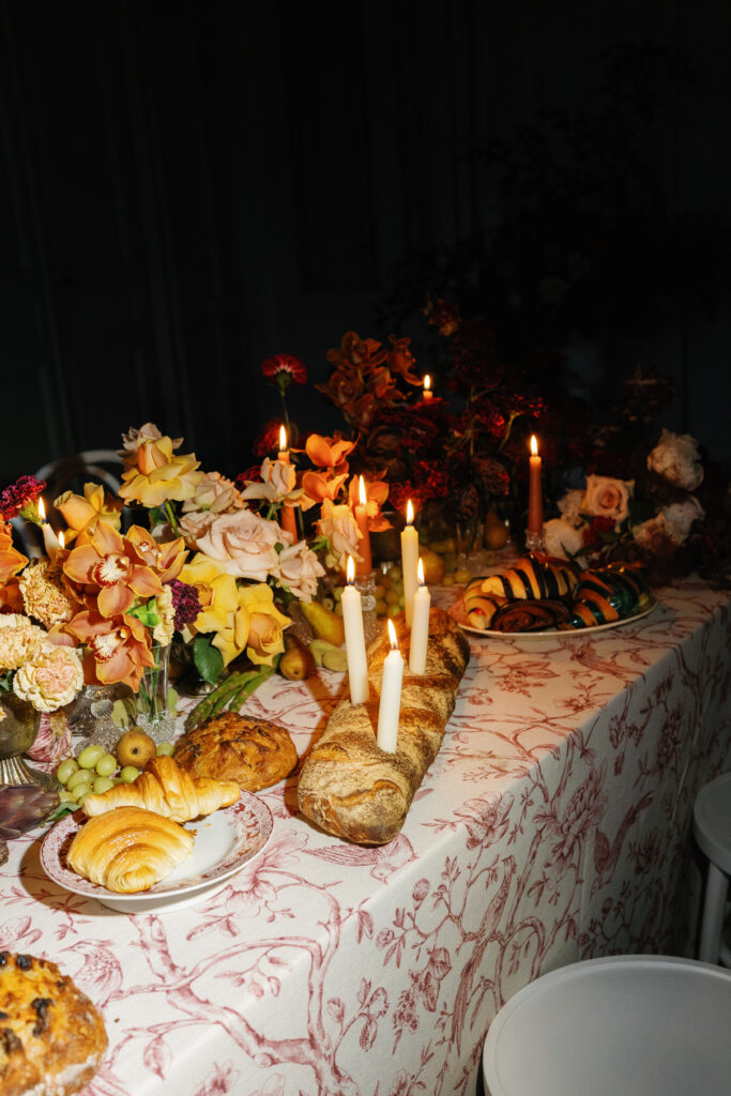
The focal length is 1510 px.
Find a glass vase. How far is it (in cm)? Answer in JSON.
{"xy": [155, 697], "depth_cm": 177.0}
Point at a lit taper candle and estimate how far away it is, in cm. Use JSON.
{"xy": [354, 638], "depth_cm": 170.3}
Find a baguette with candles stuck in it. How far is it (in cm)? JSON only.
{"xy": [356, 758], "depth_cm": 158.0}
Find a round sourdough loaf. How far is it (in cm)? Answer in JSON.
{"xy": [238, 750], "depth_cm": 166.8}
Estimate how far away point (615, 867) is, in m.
1.979
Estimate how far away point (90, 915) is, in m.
1.477
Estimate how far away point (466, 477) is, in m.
2.264
